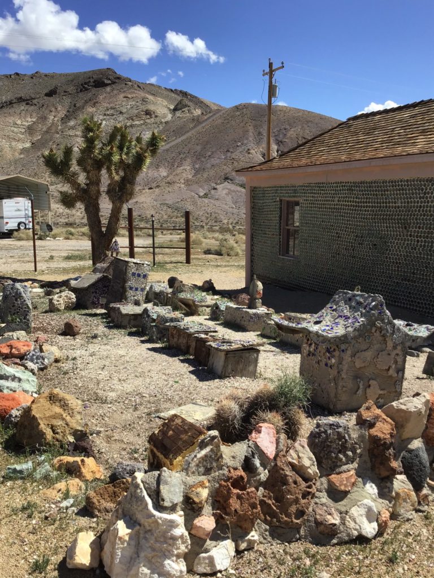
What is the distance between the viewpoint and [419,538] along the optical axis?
171 inches

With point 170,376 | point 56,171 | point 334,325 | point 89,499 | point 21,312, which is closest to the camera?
point 89,499

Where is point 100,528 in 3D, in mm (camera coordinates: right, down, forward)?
(-854, 1764, 3943)

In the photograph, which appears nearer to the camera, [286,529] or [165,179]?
[286,529]

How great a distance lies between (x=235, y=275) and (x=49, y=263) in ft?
24.1

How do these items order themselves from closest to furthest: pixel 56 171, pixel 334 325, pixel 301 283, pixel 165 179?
pixel 334 325 < pixel 301 283 < pixel 56 171 < pixel 165 179

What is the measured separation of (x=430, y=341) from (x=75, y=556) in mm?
7428

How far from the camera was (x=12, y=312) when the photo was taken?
378 inches

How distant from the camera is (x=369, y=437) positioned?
16.0 ft

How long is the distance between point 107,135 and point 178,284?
67.1m

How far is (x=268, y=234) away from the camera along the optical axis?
15.2 m

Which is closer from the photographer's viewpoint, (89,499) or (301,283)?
(89,499)

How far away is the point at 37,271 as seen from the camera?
1830 centimetres

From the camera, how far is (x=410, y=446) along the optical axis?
515 cm

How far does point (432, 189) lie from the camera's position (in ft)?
33.3

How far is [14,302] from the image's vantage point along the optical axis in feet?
31.5

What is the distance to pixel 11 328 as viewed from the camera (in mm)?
9477

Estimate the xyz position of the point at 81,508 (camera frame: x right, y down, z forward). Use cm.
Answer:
(-106, 171, 416)

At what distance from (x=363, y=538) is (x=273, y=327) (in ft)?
18.6

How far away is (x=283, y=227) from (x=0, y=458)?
1092 cm

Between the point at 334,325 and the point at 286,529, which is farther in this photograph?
the point at 334,325

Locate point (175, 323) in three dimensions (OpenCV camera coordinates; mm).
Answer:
(-693, 580, 8953)

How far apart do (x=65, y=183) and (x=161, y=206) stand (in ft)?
125
